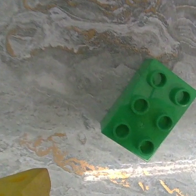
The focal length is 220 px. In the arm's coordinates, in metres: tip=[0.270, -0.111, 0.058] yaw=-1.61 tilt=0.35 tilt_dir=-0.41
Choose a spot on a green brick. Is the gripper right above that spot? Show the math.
Green brick: at (149, 109)
Where the gripper would land: (115, 144)
Error right in the picture ≈ 0.016 m
Error up in the picture ≈ 0.026 m
Picture right, in the arm's axes = (cos(yaw), sin(yaw)) = (cos(-1.61), sin(-1.61)) = (-0.039, -0.999)
Picture up, in the arm's axes = (-sin(yaw), cos(yaw)) = (0.999, -0.039)
Move = error right × picture right + error up × picture up = 0.016 × (-0.039, -0.999) + 0.026 × (0.999, -0.039) = (0.025, -0.017) m
New position = tip + move = (0.270, -0.111) + (0.025, -0.017) = (0.295, -0.128) m
Distance to move = √(0.025² + (-0.017)²) = 0.030 m
Lined up (within 0.02 m)? 0.030 ≥ 0.02, so no
